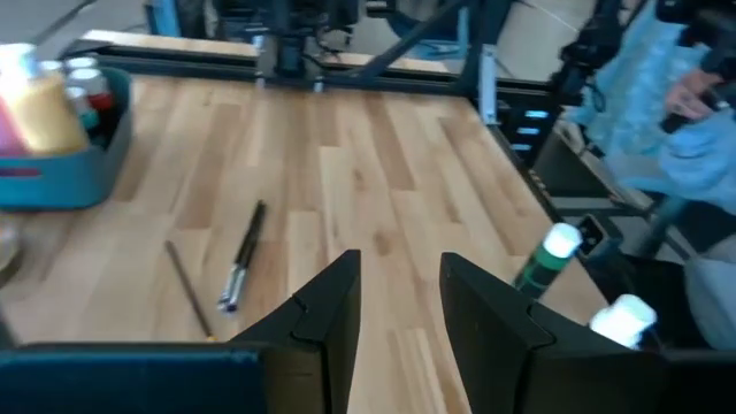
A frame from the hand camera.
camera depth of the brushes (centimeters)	38
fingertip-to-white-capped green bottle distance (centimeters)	30
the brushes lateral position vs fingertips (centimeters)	15 to the left
